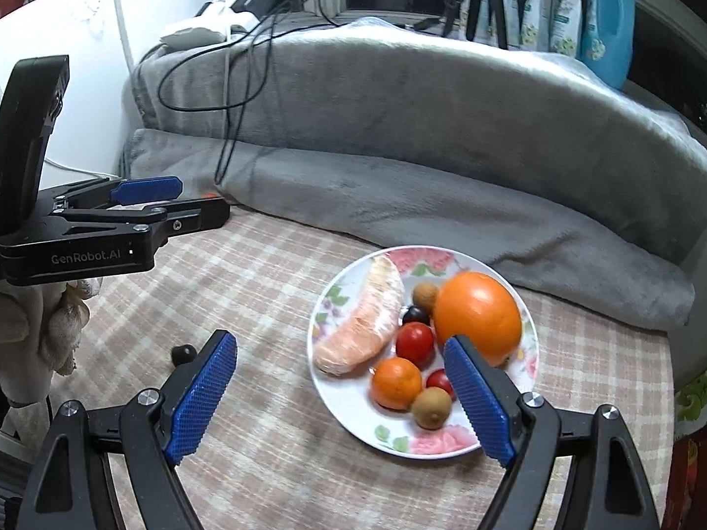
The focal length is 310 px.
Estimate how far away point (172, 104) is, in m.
0.367
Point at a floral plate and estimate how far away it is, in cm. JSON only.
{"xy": [391, 432], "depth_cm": 17.0}
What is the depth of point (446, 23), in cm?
30.0
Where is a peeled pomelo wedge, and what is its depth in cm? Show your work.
Pixel: (372, 325)
Edges: (352, 311), (392, 338)
Apparent size = √((392 − 352)² + (338 − 311)²) = 48 px
Real size ≈ 3.6 cm
Distance from the camera = focal length × real size ÷ apparent size = 310 × 3.6 ÷ 48 = 23.2 cm
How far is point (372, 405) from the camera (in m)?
0.190
